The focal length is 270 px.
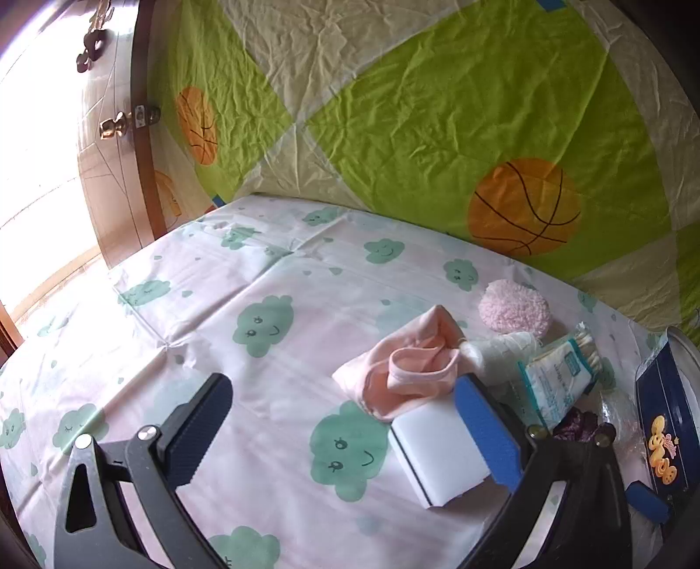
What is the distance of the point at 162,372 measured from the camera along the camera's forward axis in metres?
0.162

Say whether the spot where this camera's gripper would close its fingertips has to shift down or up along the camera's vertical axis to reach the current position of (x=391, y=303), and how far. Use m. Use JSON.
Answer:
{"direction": "up", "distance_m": 0.031}

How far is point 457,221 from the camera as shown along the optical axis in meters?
0.315

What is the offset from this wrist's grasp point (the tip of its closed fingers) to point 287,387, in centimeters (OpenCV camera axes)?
(-3.6, 2.3, 3.7)

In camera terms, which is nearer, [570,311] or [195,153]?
[570,311]

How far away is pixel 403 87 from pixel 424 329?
26.9cm

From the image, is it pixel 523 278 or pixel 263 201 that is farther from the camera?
pixel 263 201

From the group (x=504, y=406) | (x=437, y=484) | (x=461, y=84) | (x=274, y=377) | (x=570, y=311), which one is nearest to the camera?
(x=504, y=406)

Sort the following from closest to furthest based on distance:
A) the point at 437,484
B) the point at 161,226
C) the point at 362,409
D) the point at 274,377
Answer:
the point at 437,484, the point at 362,409, the point at 274,377, the point at 161,226

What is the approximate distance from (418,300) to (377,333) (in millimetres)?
63

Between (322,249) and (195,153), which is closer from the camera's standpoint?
(322,249)

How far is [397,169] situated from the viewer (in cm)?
30.3

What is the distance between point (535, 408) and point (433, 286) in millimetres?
165

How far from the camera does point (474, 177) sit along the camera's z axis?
0.261m

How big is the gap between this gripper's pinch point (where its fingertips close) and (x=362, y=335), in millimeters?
79

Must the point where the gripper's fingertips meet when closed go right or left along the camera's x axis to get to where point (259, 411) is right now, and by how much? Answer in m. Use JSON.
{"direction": "left", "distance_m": 0.052}

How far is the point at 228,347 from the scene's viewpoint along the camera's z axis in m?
0.188

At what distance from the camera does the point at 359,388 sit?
0.144 metres

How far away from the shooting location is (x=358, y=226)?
1.205ft

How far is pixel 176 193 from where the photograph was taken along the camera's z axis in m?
0.575

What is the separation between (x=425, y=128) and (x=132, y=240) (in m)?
0.814

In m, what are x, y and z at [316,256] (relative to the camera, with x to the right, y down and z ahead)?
(-0.029, -0.047, 0.293)

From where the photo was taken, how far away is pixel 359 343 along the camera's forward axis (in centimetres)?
20.1

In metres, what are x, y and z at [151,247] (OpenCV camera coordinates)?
(-0.266, -0.072, 0.300)

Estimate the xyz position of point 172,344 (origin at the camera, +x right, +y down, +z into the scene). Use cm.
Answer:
(-13.7, 3.7, 18.3)

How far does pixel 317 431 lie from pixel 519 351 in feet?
0.480

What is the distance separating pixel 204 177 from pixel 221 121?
5.86 inches
